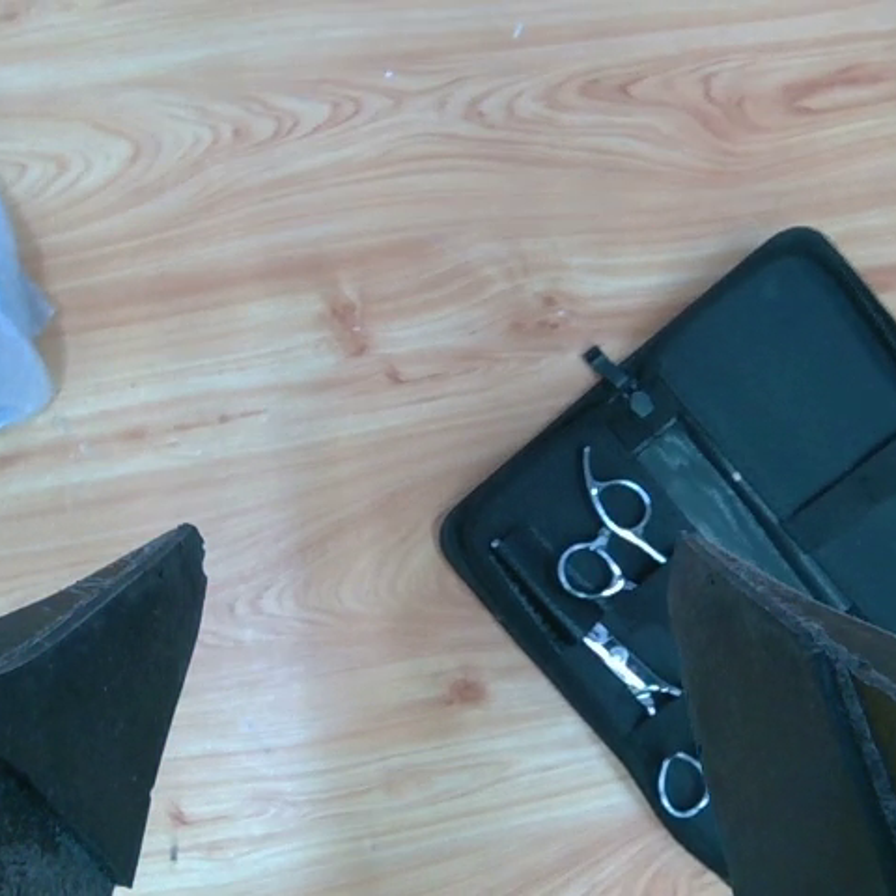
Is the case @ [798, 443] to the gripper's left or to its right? Right
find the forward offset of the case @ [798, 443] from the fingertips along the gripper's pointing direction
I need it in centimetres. 14.6 centimetres
